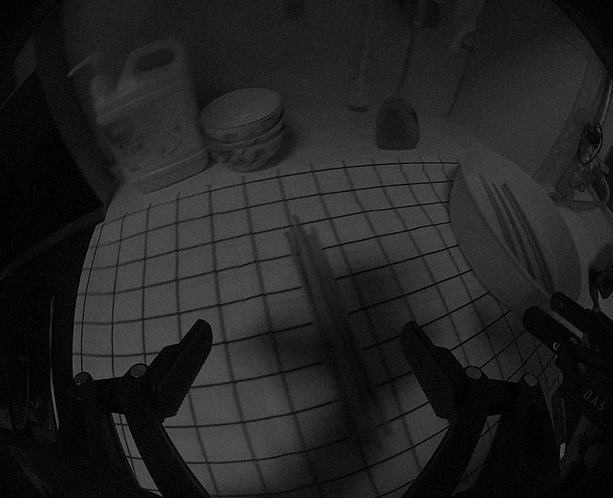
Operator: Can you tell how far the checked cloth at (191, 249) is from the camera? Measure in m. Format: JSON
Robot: {"answer_m": 0.249}
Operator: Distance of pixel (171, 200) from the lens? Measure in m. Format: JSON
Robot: {"answer_m": 0.274}
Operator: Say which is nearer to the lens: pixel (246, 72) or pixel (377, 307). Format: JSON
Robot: {"answer": "pixel (377, 307)"}
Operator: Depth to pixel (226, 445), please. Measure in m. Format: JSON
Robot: {"answer_m": 0.148}
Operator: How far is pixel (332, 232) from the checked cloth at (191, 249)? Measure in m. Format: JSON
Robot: {"answer_m": 0.166}
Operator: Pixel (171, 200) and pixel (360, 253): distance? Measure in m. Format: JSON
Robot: {"answer_m": 0.255}
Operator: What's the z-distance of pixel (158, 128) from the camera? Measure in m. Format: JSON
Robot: {"answer_m": 0.222}
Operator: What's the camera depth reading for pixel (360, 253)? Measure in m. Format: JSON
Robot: {"answer_m": 0.258}
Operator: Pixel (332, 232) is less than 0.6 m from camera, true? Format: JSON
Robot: {"answer": true}
